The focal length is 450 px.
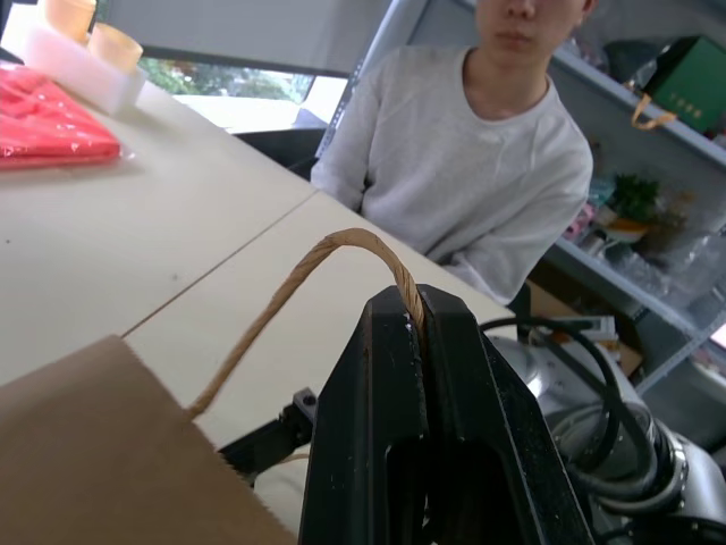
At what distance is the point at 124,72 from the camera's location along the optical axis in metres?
0.543

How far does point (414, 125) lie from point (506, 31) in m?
0.221

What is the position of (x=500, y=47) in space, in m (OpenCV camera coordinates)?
(0.201, -0.330, 0.647)

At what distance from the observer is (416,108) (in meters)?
0.790

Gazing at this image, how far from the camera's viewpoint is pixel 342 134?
835mm

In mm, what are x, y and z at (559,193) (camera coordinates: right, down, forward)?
(329, -133, 743)

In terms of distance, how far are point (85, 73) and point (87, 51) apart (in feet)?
0.081

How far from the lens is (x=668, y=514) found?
0.275 meters

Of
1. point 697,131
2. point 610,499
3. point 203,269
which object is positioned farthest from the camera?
point 697,131

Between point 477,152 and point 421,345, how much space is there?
735mm

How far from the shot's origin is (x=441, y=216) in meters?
0.813

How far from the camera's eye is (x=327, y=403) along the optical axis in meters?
0.069

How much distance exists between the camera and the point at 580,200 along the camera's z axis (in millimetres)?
751

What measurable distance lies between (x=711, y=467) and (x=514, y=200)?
0.531m

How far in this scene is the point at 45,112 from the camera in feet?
1.537

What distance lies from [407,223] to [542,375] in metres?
0.581

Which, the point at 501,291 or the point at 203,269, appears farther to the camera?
the point at 501,291

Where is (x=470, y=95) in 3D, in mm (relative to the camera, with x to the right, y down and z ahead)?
(180, -297, 745)

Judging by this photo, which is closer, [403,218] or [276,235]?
[276,235]

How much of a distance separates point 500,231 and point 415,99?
279 mm

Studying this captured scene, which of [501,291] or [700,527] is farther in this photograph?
[501,291]

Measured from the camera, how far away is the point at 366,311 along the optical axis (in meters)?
0.082

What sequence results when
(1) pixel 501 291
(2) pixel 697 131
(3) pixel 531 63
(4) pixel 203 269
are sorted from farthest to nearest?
(2) pixel 697 131 > (1) pixel 501 291 > (3) pixel 531 63 > (4) pixel 203 269
